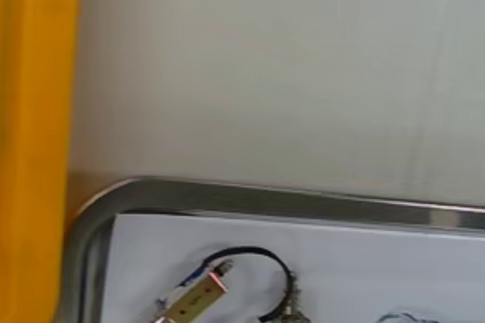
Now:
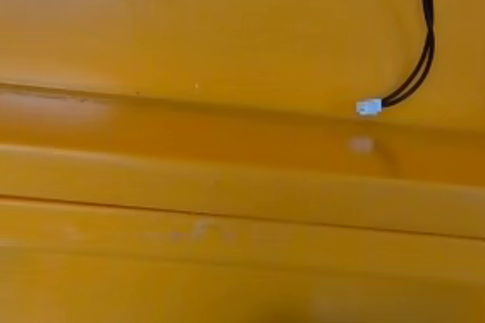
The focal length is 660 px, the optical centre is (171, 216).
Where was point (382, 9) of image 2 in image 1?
out of view
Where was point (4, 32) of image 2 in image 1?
out of view
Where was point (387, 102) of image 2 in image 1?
out of view
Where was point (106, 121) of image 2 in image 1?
out of view
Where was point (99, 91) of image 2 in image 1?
out of view
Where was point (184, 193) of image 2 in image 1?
out of view
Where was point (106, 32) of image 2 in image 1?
out of view
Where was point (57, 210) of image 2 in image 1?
out of view
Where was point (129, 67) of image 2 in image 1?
out of view
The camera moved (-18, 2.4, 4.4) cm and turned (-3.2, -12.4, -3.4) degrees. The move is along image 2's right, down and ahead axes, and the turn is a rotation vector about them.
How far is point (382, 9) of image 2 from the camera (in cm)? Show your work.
In image 1: out of view, so can't triangulate
Estimated depth ~ 22.9 cm
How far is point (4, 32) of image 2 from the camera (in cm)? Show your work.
In image 1: out of view, so can't triangulate
Estimated depth ~ 22.9 cm
